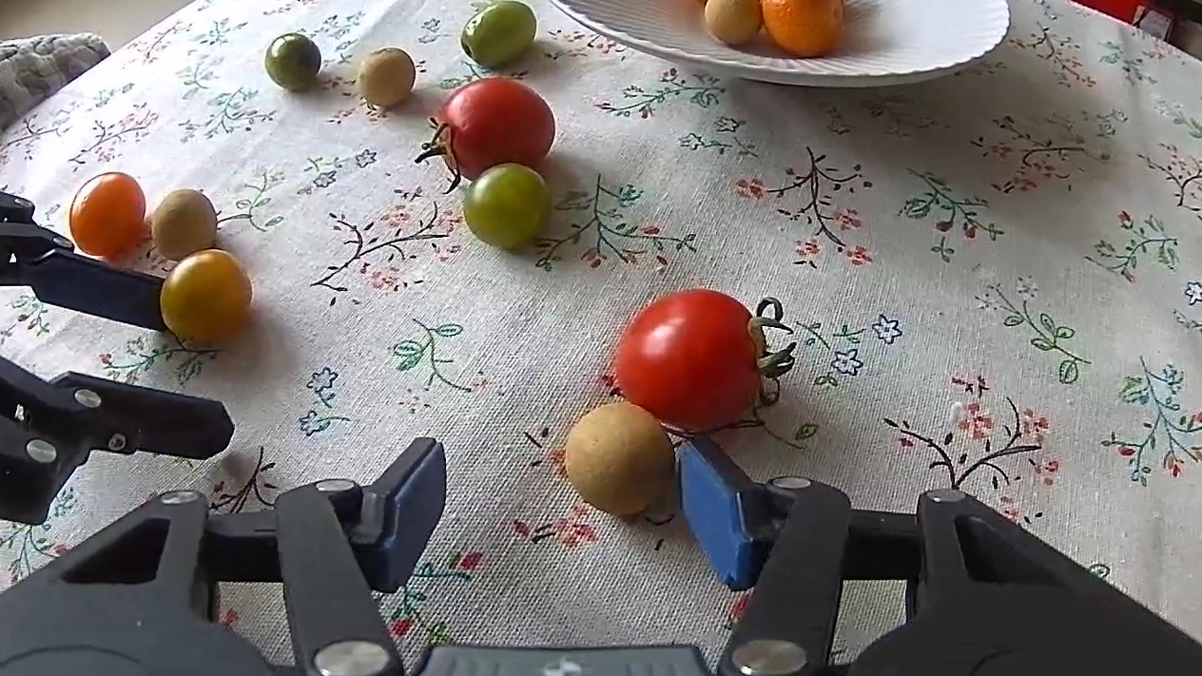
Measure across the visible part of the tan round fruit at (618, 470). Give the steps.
True span ≈ 2.7 cm
Endpoints: (618, 402), (618, 516)
Apparent span = 516 - 402 = 114 px
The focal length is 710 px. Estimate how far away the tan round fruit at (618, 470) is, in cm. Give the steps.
Distance = focal length × true span / apparent span = 710 × 2.7 / 114 = 16.8 cm
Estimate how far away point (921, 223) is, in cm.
22.0
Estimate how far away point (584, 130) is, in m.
0.265
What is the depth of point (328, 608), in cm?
6.5
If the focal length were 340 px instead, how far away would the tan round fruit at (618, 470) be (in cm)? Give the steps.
Distance = focal length × true span / apparent span = 340 × 2.7 / 114 = 8.1 cm
